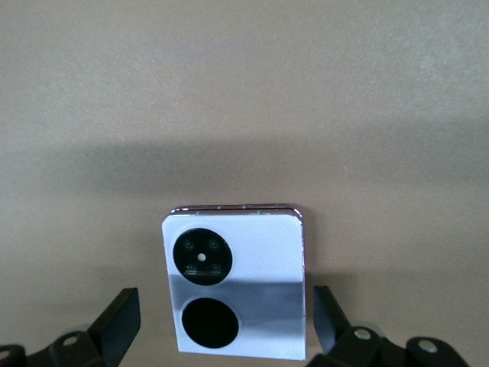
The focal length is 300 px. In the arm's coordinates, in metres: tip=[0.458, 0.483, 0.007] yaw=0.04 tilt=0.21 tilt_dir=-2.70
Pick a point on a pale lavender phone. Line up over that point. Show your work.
Pale lavender phone: pixel (252, 261)
Spot straight below the gripper: (226, 292)
Offset right in the image ≈ 0.017 m
Offset up in the image ≈ 0.025 m
Image right, in the arm's axes = (cos(yaw), sin(yaw)) = (cos(0.04), sin(0.04)) = (0.999, 0.040)
Image up, in the arm's axes = (-sin(yaw), cos(yaw)) = (-0.040, 0.999)
Move = offset right × image right + offset up × image up = 0.017 × (0.999, 0.040) + 0.025 × (-0.040, 0.999) = (0.016, 0.026) m
Target = tip + move = (0.458, 0.483) + (0.016, 0.026) = (0.474, 0.509) m
Distance to move = √(0.016² + 0.026²) = 0.031 m
Already lined up (within 0.02 m)? 0.031 ≥ 0.02, so no
